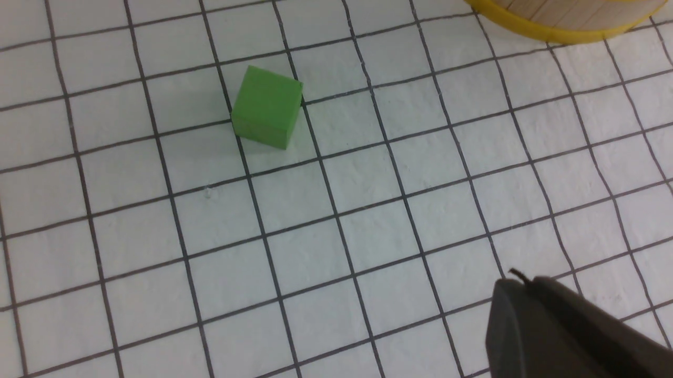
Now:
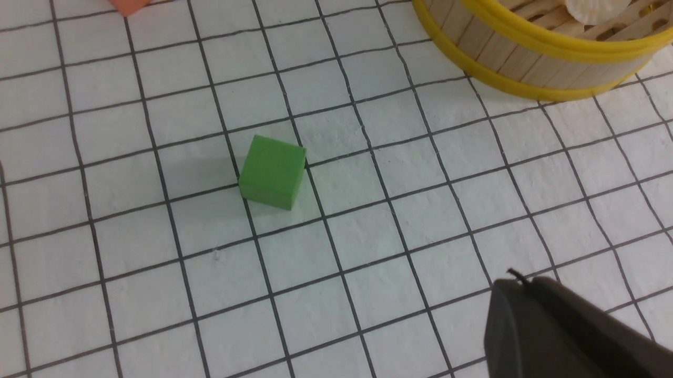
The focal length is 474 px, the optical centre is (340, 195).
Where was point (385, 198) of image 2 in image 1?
[383, 140]
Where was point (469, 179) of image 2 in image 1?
[471, 122]
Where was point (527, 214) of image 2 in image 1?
[528, 160]
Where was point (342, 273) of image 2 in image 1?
[336, 215]
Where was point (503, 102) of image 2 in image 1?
[511, 42]
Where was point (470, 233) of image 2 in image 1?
[469, 178]
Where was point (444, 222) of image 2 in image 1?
[443, 167]
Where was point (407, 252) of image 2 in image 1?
[404, 196]
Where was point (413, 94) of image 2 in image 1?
[417, 29]
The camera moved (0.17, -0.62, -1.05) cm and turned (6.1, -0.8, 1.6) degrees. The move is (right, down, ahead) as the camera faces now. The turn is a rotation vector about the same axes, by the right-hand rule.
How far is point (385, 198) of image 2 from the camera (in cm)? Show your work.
In image 1: (383, 140)
Lens distortion: small
Corrected for the turn = (383, 140) rotated by (-6.1, 0.8, -1.6) degrees = (389, 189)
Parallax in y = 189 - 198 = -9 px, too small to triangulate
Depth ≈ 34.2 cm
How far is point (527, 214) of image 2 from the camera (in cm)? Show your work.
In image 1: (528, 160)
Lens distortion: small
Corrected for the turn = (528, 160) rotated by (-6.1, 0.8, -1.6) degrees = (535, 205)
Parallax in y = 205 - 214 = -9 px, too small to triangulate
Depth ≈ 35.4 cm
